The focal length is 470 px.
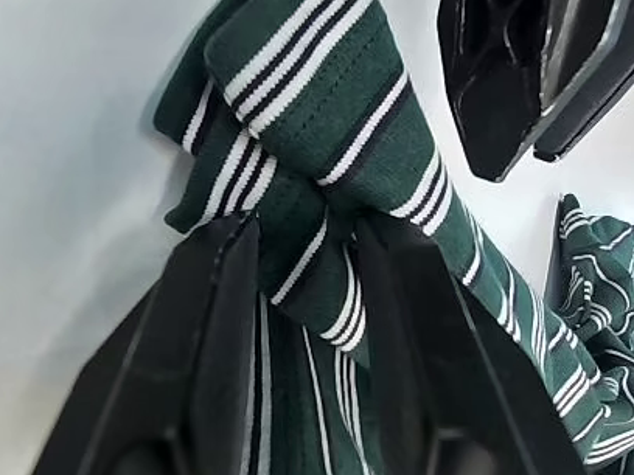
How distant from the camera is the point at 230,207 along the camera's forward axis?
9.6cm

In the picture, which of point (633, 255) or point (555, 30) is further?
point (633, 255)

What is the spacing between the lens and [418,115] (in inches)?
3.96

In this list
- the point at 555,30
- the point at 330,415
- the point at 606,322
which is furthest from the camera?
the point at 606,322

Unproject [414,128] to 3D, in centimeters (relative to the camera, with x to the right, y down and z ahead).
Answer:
(2.0, -2.3, 10.0)

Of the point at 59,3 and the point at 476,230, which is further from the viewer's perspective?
the point at 476,230

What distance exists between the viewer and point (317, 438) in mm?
109

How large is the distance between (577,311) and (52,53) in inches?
9.18

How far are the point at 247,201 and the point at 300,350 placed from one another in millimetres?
37

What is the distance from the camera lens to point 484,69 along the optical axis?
8.9 cm

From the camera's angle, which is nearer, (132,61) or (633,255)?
(132,61)

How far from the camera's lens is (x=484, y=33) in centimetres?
8.7

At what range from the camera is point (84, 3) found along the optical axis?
3.54 inches

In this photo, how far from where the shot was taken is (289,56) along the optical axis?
89mm

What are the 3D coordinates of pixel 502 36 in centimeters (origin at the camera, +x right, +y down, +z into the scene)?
(3.3, -3.6, 8.4)

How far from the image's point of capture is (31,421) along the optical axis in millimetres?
83

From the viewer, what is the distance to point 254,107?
0.290 ft

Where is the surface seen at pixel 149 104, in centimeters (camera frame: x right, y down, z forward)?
(-3.6, -2.8, 9.8)

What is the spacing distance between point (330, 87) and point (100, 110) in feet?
0.151

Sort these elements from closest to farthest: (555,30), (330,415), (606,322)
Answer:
1. (555,30)
2. (330,415)
3. (606,322)

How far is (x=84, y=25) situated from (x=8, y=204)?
0.038 m

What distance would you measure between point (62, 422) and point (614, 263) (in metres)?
0.249

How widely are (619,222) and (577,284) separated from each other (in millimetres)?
51
